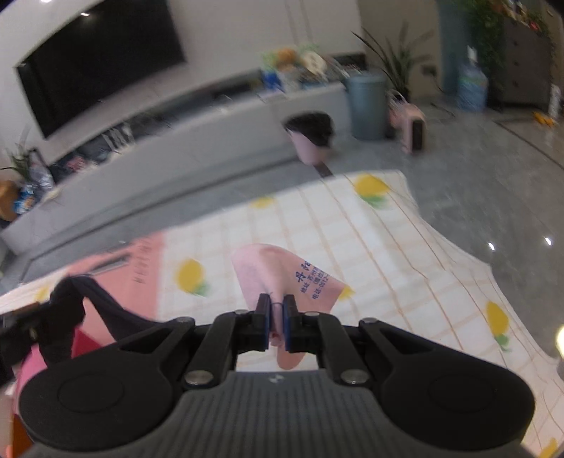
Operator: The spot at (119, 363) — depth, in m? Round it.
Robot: about 0.05 m
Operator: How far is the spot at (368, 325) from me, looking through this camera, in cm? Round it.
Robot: about 9 cm
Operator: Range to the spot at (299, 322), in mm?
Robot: about 98 mm
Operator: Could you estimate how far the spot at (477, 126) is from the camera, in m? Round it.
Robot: about 1.41 m
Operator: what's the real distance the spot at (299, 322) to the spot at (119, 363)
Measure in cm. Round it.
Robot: about 7 cm
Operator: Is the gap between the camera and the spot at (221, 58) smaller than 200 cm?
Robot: yep
